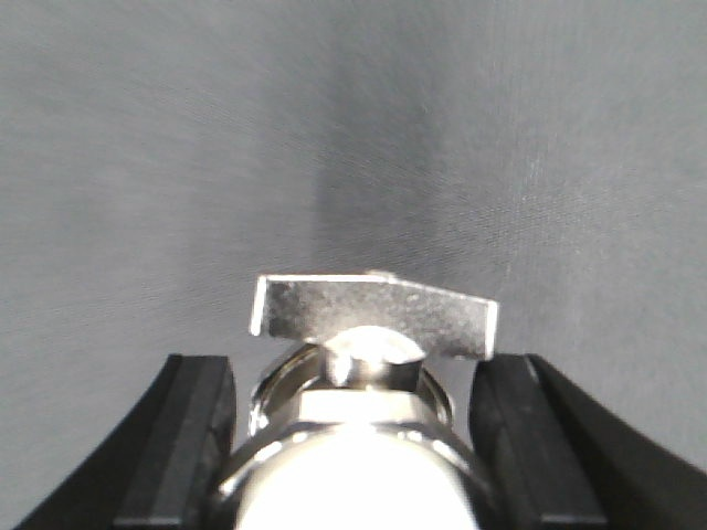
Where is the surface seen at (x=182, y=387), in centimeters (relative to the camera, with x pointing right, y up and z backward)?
(-3.2, -2.6, -10.2)

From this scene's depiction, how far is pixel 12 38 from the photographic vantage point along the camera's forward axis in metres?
0.27

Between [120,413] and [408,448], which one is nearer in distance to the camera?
[408,448]

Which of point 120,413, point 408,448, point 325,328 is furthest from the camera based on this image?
point 120,413

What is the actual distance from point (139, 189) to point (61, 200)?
37 mm

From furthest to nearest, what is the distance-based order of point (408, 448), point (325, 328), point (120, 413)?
point (120, 413) → point (325, 328) → point (408, 448)

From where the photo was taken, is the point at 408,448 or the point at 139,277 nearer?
the point at 408,448

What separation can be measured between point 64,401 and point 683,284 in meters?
0.30

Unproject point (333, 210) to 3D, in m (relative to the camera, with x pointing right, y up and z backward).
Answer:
(-0.010, 0.019, -0.271)

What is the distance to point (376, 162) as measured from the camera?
0.27m

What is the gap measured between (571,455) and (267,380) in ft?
0.24

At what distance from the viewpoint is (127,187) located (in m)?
0.27

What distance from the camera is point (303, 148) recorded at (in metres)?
0.27

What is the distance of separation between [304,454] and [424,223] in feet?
0.65

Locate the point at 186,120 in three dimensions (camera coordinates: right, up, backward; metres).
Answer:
(-0.083, 0.063, -0.271)

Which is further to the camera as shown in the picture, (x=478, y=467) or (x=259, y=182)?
(x=259, y=182)

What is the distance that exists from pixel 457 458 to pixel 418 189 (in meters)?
0.20

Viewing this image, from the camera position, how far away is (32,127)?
0.27 m

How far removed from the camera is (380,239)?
0.889ft

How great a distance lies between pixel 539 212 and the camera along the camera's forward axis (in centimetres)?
27.4

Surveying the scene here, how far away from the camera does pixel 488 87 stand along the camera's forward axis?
0.916 feet

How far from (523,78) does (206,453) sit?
252 mm

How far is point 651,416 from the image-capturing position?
26.6cm
